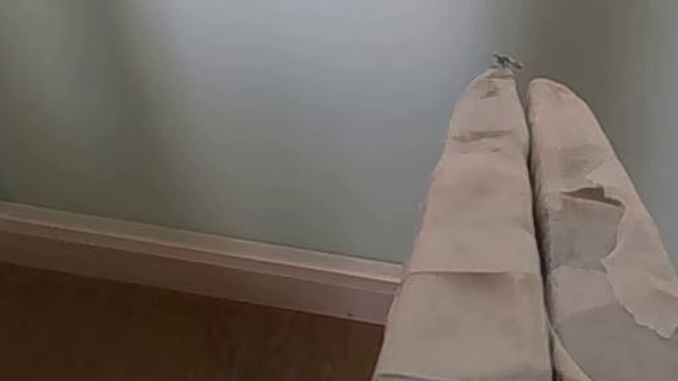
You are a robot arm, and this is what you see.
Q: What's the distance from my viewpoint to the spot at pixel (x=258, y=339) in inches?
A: 35.1 inches
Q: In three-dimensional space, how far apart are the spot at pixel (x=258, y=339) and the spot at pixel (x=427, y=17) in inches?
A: 16.7 inches
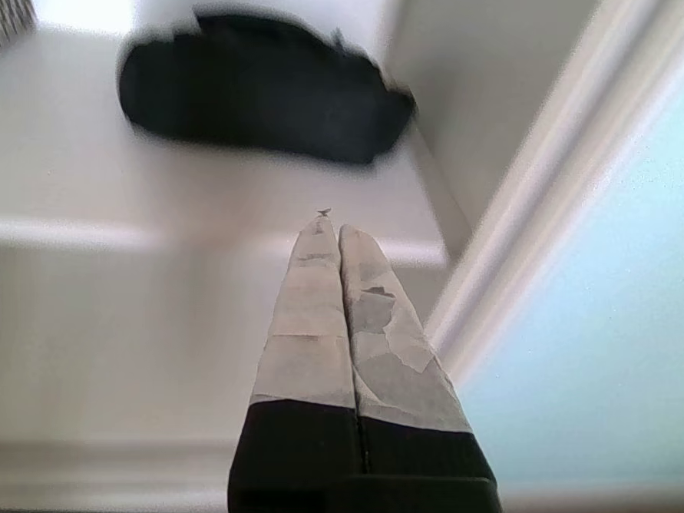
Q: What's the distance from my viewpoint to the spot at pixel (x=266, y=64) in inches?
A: 20.9 inches
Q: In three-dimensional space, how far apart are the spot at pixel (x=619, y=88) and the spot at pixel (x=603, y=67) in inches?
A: 1.0 inches
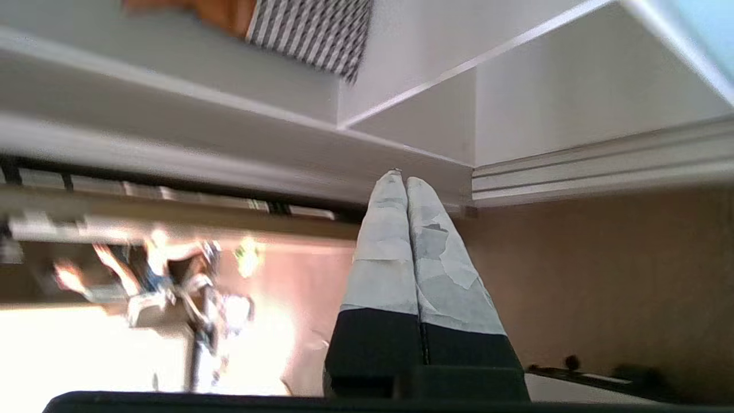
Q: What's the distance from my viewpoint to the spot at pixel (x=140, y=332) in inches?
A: 119.9 inches
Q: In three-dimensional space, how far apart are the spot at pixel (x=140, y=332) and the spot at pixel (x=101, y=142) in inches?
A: 121.6 inches
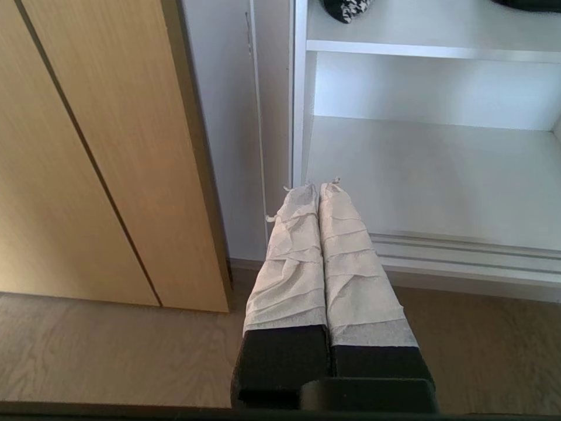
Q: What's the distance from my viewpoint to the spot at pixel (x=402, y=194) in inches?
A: 40.3 inches
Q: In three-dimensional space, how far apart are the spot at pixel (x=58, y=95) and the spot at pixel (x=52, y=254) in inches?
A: 15.3 inches
